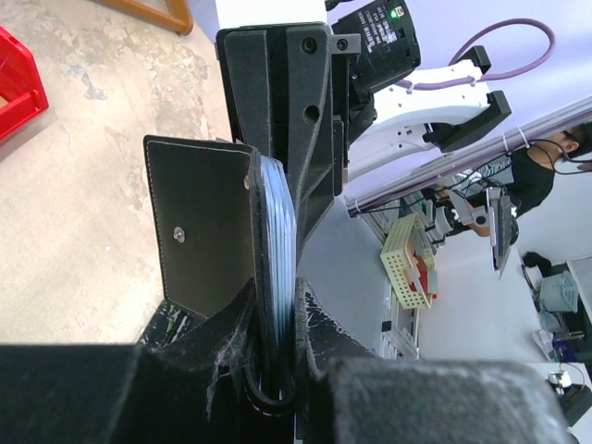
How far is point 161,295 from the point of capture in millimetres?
485

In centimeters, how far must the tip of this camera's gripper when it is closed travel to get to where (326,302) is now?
64.6

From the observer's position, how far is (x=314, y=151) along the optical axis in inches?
8.20

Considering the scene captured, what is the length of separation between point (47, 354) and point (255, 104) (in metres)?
0.17

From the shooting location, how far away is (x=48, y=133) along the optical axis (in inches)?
17.15

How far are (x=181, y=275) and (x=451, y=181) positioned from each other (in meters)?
0.86

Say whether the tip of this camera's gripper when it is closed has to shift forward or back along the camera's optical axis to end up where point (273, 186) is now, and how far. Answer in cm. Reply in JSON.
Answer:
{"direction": "back", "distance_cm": 3.7}

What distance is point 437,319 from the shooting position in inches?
118.31

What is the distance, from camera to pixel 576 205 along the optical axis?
102.89 inches

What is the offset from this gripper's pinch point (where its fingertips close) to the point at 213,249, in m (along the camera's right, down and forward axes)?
(-0.034, -0.013, 0.023)

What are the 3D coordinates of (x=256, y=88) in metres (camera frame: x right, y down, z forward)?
(-0.022, -0.069, 0.181)

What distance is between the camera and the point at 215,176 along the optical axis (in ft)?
0.53

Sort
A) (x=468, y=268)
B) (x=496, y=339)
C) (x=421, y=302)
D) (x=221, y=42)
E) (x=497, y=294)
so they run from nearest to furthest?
(x=221, y=42) < (x=421, y=302) < (x=496, y=339) < (x=497, y=294) < (x=468, y=268)

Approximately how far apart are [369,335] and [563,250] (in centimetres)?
281.8

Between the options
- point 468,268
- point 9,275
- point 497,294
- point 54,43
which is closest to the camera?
point 9,275

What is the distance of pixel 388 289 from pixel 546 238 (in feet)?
8.20

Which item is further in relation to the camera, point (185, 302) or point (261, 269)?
point (185, 302)

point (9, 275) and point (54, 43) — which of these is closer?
point (9, 275)

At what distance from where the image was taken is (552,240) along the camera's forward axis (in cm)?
286.4

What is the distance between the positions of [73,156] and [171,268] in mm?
357

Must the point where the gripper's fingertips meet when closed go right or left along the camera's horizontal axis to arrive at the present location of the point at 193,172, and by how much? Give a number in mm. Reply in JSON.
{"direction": "left", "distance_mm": 42}

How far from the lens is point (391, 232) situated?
1.19 metres

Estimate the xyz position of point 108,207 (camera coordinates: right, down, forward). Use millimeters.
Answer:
(-250, -23, 466)

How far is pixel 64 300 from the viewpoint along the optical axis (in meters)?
0.39

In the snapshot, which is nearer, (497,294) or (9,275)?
(9,275)

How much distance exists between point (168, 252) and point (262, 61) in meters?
0.11

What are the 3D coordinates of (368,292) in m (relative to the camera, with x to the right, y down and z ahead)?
(0.178, 0.177, 0.945)
